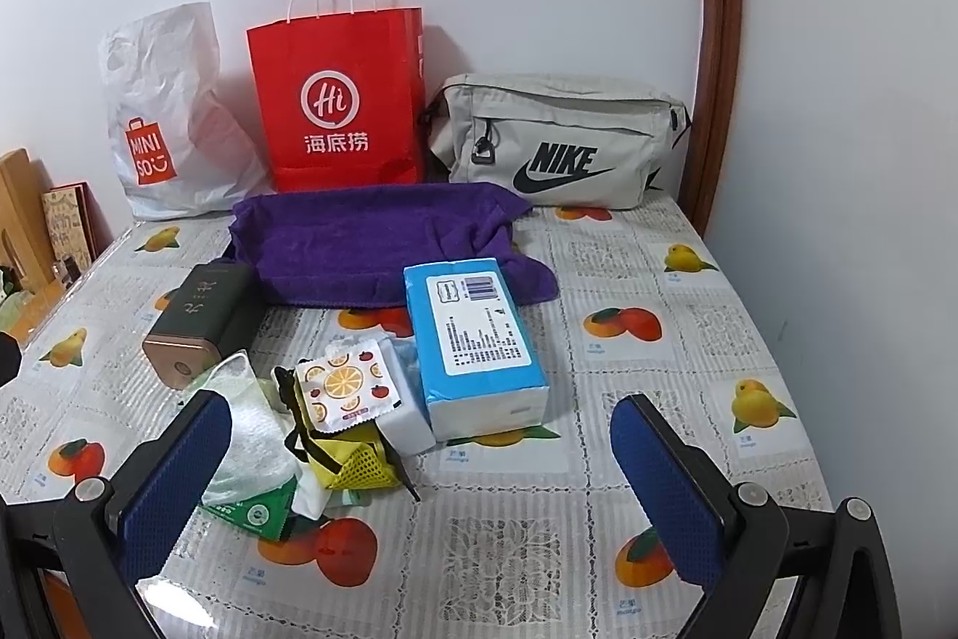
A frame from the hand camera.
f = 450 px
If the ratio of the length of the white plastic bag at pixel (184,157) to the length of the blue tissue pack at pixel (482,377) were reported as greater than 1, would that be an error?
No.
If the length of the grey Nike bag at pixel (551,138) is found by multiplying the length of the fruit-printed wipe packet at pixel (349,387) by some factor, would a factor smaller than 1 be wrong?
Yes.
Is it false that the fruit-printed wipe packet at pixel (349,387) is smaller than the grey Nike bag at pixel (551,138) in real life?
No.
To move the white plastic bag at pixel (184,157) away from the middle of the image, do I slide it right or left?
Left.
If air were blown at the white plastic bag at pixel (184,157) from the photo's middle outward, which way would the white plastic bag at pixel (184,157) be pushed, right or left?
Left.
